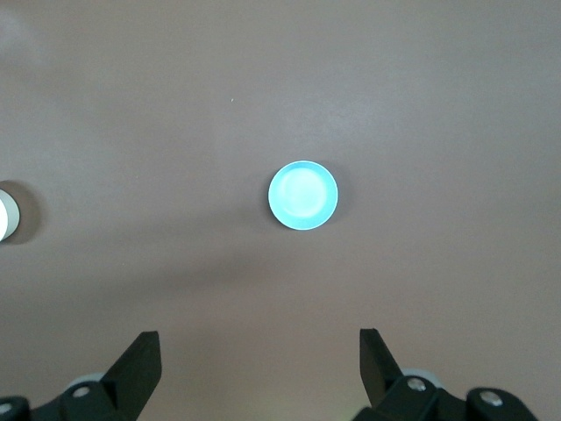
**The blue bowl width (cm)?**
12.4 cm.

